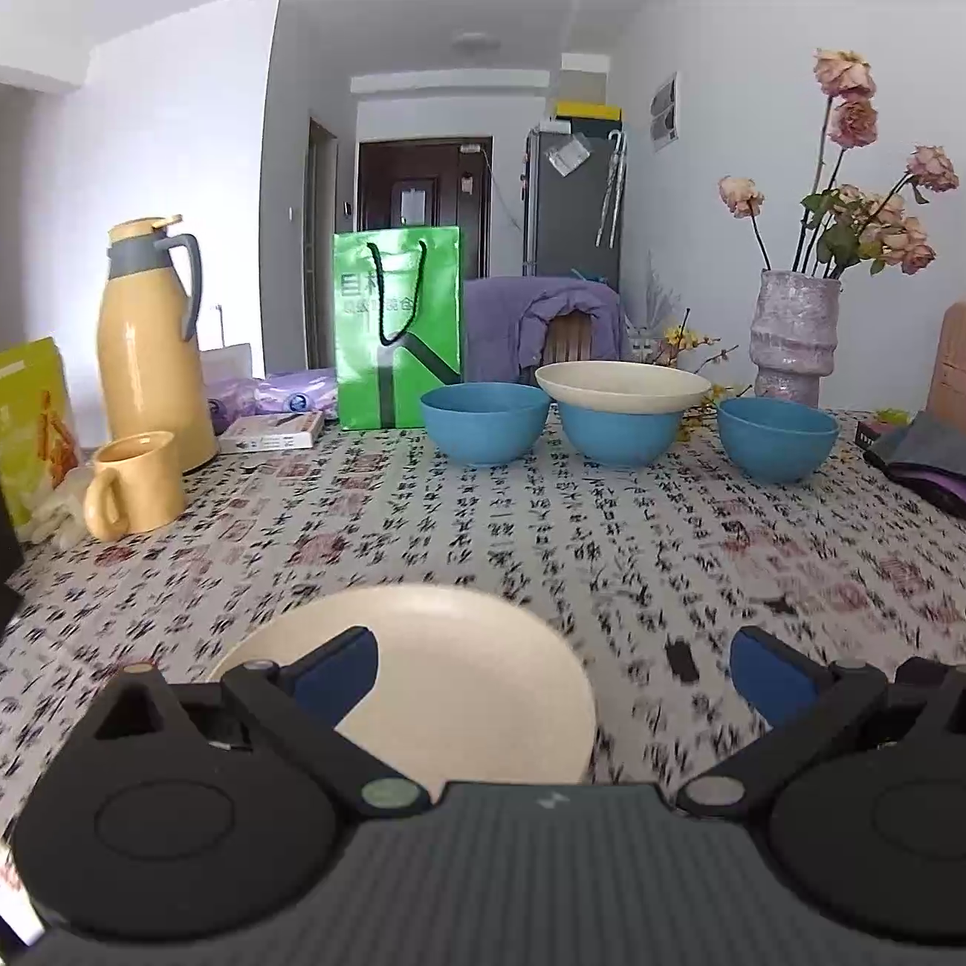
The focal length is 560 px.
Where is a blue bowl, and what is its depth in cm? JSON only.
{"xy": [485, 424], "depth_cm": 54.9}
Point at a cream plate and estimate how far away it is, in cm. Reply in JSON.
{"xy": [481, 692], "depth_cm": 28.6}
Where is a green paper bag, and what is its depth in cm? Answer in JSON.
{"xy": [399, 330], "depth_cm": 68.6}
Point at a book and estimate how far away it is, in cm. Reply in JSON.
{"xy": [283, 431], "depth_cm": 64.9}
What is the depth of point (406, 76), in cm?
353.2
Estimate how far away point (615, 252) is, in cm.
307.3
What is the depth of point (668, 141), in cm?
210.8
